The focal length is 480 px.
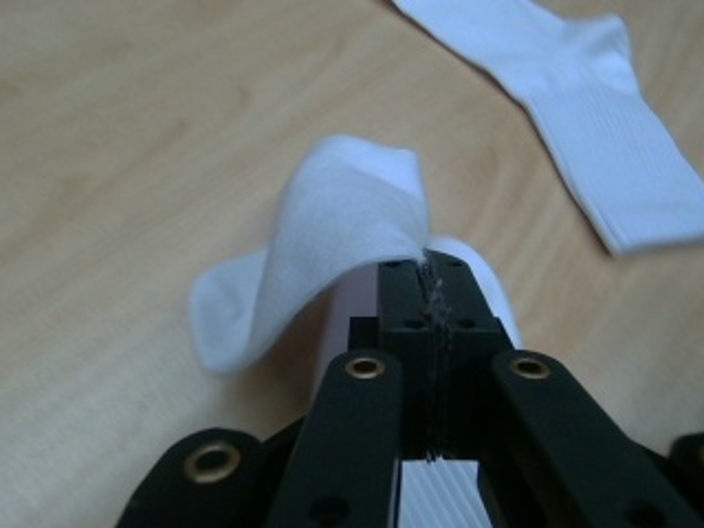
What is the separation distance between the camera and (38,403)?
0.15 metres

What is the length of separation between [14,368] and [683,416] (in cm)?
22.4

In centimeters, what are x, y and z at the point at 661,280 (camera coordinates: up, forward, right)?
(-0.7, 19.5, 13.0)

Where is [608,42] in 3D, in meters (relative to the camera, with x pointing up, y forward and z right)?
(0.125, 0.263, 0.145)

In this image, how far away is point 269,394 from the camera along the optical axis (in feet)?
0.51

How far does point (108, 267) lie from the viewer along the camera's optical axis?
6.72 inches

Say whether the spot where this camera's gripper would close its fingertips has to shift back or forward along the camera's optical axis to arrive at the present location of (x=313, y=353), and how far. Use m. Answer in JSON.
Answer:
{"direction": "forward", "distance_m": 0.050}

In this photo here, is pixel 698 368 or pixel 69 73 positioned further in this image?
pixel 69 73

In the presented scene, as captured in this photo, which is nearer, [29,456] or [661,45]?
[29,456]

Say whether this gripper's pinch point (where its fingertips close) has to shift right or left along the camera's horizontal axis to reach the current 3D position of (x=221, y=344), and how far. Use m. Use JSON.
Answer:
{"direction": "left", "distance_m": 0.058}

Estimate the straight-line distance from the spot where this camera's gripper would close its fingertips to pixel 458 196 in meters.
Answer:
0.10

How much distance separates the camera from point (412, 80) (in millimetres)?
242

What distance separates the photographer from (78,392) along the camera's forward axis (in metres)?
0.15

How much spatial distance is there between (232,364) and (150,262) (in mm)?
49

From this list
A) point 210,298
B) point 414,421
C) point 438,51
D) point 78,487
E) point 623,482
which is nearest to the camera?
point 623,482

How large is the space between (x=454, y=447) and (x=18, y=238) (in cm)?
16.8

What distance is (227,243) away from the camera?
181 millimetres

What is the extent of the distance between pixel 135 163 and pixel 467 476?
0.17 m

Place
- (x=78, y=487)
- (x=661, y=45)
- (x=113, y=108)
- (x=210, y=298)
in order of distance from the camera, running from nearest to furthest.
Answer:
(x=78, y=487) < (x=210, y=298) < (x=113, y=108) < (x=661, y=45)

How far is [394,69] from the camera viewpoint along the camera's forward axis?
244mm

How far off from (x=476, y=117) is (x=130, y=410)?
7.62 inches

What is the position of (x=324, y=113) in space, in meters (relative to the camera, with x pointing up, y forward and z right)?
(0.070, 0.222, -0.013)

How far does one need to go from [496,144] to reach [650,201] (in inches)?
2.89

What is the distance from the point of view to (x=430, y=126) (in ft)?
0.74

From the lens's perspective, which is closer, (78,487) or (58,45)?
(78,487)

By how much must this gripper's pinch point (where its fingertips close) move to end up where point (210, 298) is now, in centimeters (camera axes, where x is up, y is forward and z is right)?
(-0.4, 5.6, -6.4)

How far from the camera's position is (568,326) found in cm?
17.8
